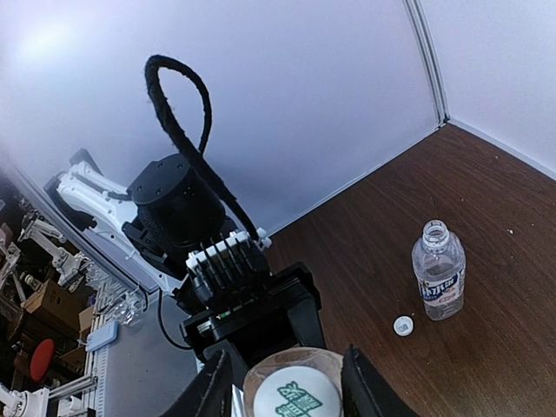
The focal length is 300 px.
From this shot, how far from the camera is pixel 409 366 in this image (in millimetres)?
365

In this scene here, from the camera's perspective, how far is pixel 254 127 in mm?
626

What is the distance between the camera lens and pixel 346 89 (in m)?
0.643

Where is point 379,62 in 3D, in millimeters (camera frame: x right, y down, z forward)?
(234, -349, 629)

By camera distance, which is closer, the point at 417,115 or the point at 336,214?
the point at 336,214

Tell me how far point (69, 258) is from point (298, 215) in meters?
1.087

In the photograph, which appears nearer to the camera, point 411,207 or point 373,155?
point 411,207

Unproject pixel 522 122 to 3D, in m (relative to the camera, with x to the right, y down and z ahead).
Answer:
(0.516, -0.182, 0.469)

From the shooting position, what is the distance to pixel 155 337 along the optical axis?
646mm

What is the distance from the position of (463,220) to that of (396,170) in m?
0.227

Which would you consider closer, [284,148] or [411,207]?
[411,207]

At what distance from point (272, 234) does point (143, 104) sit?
0.425 m

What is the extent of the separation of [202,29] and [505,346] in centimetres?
74.6

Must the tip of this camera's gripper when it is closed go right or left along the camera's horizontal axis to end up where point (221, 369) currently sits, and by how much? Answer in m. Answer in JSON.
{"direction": "left", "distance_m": 0.020}

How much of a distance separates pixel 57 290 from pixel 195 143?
2774mm

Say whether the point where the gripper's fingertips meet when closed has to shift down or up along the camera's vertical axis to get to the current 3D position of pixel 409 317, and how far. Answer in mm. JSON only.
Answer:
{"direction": "down", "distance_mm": 120}

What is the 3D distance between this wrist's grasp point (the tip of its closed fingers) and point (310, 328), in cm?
8.2

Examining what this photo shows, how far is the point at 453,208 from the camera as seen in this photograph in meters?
0.517

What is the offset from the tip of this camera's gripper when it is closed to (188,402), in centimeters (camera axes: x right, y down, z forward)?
(-2.5, -0.6, -3.2)

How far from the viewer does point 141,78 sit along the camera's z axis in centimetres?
49.9

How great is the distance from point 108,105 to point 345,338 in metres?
0.625

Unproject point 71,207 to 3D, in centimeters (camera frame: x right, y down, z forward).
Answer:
(-31.4, 0.1, 36.2)

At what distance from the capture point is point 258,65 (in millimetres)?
560

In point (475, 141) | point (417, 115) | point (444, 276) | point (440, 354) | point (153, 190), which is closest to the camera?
point (153, 190)

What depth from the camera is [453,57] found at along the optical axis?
22.54 inches

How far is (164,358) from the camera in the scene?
0.583 metres

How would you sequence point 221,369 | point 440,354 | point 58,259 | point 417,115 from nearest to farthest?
1. point 221,369
2. point 440,354
3. point 417,115
4. point 58,259
